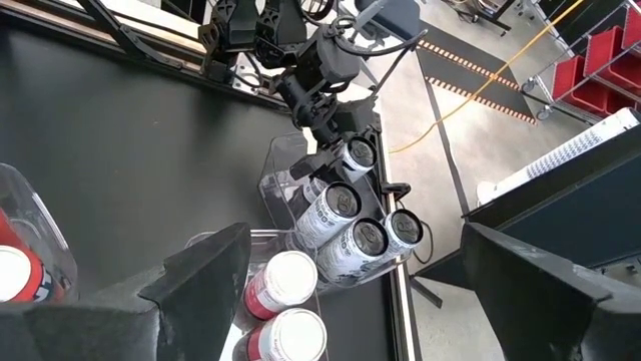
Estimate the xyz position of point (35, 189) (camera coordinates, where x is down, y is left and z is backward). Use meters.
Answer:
(0.009, 0.385, -0.427)

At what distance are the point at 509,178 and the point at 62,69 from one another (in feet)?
7.473

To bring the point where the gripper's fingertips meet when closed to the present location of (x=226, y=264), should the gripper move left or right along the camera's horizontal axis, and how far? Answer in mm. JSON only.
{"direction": "left", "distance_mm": 37}

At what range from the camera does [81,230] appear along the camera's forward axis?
424mm

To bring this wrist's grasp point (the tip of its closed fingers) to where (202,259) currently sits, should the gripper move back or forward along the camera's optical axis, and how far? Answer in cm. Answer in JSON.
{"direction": "back", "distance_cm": 3.2}

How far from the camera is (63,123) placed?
1.595ft

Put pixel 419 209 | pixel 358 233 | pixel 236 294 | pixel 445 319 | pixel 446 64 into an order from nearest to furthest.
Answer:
1. pixel 236 294
2. pixel 358 233
3. pixel 445 319
4. pixel 419 209
5. pixel 446 64

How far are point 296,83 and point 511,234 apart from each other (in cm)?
117.0

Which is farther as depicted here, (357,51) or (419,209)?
(419,209)

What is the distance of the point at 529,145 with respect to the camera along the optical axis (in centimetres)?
294.7

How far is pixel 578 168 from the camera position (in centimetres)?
123.8

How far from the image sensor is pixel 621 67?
2.975 metres

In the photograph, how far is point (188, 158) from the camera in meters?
0.546

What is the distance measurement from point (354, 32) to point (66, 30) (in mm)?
504

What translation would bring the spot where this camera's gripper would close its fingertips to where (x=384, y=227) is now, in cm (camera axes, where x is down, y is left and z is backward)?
(4.2, -6.9, -33.0)

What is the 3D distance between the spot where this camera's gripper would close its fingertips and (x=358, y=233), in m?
0.313

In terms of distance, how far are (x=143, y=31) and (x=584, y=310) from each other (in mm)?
776

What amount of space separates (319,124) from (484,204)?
1973 millimetres

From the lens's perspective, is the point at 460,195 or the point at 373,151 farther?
the point at 460,195

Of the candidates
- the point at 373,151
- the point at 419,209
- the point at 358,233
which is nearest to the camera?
the point at 358,233

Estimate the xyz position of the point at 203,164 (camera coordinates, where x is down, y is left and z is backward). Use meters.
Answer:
(-0.029, 0.207, -0.552)

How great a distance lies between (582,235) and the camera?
1.224m

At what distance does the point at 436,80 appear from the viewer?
9.384 ft

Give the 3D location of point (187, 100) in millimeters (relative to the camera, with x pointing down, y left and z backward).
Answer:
(-153, 259, -608)

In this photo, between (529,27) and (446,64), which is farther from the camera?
(529,27)

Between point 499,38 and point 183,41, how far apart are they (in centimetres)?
467.3

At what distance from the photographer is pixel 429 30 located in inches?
132.91
